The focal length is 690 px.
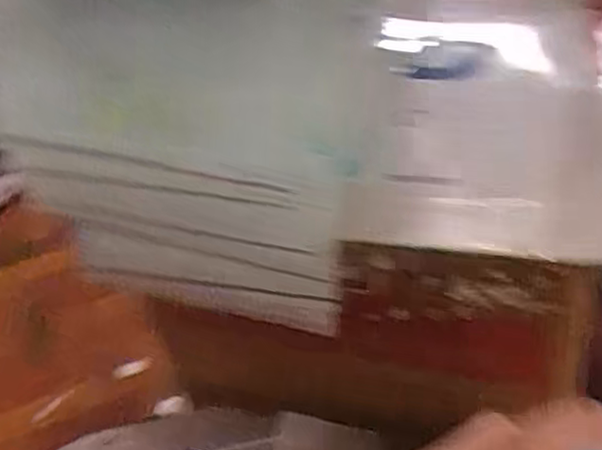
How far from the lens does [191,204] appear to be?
0.685 meters

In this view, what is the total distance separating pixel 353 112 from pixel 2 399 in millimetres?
1055

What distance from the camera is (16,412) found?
4.777 feet

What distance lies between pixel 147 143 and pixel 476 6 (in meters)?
0.611

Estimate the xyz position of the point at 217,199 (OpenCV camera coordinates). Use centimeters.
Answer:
(-7.7, -2.3, 66.6)

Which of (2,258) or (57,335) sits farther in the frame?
(2,258)

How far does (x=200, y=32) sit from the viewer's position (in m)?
0.641

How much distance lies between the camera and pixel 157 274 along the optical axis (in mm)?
812

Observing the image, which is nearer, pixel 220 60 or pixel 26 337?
pixel 220 60

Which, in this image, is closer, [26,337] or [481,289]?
[481,289]

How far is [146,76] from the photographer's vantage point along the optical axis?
2.135 ft

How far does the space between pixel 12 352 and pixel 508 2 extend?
1.241 meters

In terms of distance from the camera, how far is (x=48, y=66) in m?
0.641

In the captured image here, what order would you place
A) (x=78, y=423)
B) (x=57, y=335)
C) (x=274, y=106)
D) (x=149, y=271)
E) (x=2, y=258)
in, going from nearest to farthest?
(x=274, y=106), (x=149, y=271), (x=78, y=423), (x=57, y=335), (x=2, y=258)

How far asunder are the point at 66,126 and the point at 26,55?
67mm

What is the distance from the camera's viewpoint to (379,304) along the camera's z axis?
83.1 cm

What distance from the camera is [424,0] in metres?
0.979

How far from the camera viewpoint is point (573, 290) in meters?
0.712

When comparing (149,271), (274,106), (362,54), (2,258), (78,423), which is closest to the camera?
(274,106)

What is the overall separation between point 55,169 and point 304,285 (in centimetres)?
27.0

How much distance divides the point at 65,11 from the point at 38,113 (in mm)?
95

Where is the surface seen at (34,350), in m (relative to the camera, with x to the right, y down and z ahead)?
(-0.570, 0.272, 1.574)

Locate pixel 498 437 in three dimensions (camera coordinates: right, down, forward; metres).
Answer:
(0.090, 0.097, 0.308)
